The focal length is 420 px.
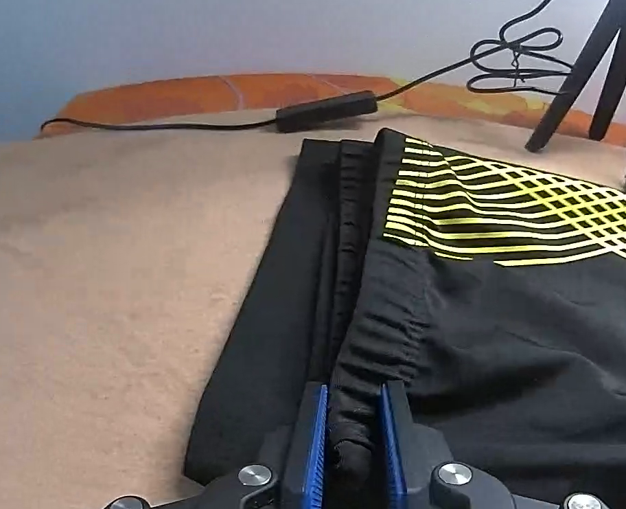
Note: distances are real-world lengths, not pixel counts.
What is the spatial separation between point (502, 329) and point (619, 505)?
0.263ft

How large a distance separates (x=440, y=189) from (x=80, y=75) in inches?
13.42

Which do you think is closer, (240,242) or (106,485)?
(106,485)

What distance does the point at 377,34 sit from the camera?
1.028 feet

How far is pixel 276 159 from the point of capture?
259 millimetres

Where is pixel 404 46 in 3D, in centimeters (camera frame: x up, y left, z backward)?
(17.8, -7.3, -32.2)

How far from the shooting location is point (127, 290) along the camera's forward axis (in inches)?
7.96

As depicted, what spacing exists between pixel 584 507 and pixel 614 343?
110 mm

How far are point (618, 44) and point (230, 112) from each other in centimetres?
28.9

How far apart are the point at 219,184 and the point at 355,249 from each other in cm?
11.4

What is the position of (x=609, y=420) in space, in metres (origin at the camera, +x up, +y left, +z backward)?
(-0.058, -0.103, -0.114)

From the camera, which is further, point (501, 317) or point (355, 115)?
point (355, 115)

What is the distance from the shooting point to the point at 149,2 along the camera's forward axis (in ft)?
0.935

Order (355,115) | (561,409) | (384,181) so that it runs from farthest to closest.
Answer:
(355,115) > (384,181) > (561,409)

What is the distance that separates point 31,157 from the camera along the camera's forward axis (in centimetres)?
24.4

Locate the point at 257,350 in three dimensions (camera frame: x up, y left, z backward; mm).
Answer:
(-34, 20, -150)

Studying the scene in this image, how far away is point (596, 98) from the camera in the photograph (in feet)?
1.139

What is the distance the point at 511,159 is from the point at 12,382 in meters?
0.344

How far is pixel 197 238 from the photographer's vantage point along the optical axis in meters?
0.223

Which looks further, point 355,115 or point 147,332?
point 355,115

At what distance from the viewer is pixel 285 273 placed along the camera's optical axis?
0.175m

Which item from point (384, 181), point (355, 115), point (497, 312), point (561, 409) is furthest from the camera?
point (355, 115)

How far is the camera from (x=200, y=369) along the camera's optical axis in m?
0.186
